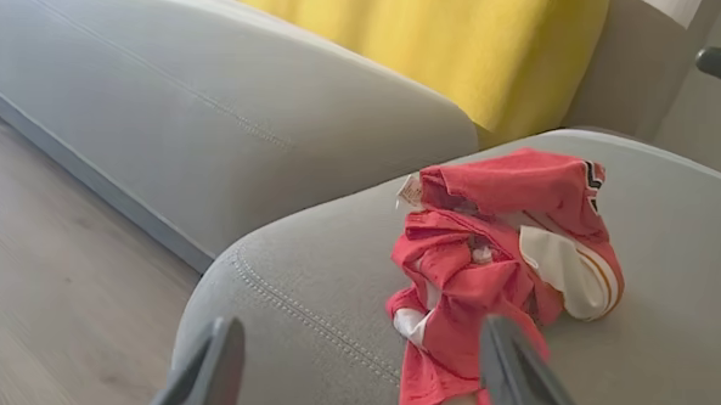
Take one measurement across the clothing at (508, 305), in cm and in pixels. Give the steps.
Real size ≈ 19.6 cm
Edge pixels: (391, 317), (621, 294)
Apparent size = √((621 − 391)² + (317 − 294)²) = 231 px
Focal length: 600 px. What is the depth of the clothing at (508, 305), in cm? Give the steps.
Depth = focal length × real size ÷ apparent size = 600 × 19.6 ÷ 231 = 50.9 cm
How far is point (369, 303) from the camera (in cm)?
50.6
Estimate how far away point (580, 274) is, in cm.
48.2
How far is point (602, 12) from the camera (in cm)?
119.8
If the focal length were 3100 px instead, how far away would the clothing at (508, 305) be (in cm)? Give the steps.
Depth = focal length × real size ÷ apparent size = 3100 × 19.6 ÷ 231 = 263.0 cm
